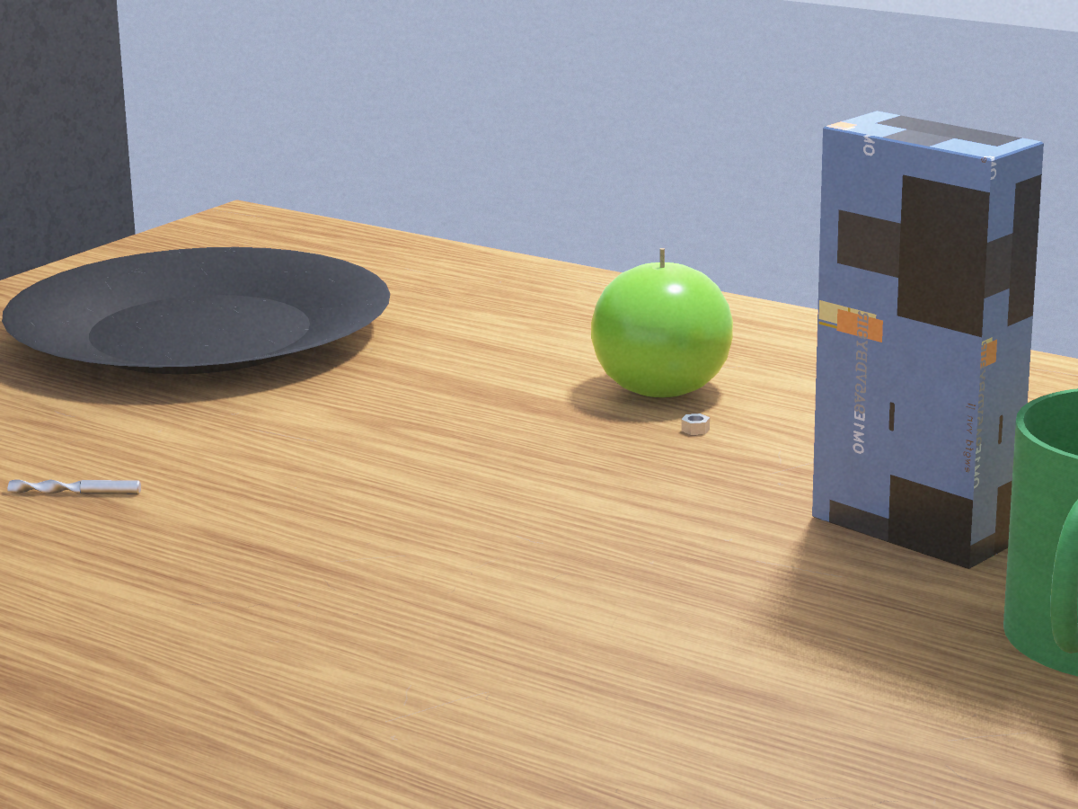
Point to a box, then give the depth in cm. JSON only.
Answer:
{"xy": [923, 331], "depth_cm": 100.0}

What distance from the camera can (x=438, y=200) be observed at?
14.070ft

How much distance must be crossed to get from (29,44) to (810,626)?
834 mm

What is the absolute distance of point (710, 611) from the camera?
983 millimetres

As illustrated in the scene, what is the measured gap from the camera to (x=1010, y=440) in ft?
3.337

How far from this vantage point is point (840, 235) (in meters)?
1.019

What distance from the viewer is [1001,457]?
1.015 meters

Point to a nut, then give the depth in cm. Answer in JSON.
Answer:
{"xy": [695, 424], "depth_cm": 117.3}

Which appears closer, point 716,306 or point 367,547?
point 367,547

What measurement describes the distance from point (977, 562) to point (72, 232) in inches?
32.90

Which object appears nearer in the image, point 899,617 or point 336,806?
point 336,806

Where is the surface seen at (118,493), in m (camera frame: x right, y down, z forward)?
(-0.203, 0.043, 1.113)

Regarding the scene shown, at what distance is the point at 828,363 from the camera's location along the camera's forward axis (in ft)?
3.422

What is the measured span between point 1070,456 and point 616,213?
10.857 ft

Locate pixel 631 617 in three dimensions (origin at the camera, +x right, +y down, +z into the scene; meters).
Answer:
(0.039, 0.090, 0.979)

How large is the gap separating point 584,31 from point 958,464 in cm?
480.5

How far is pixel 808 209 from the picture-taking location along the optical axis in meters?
4.187

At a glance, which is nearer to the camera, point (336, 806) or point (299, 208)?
point (336, 806)

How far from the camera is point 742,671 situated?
931 mm
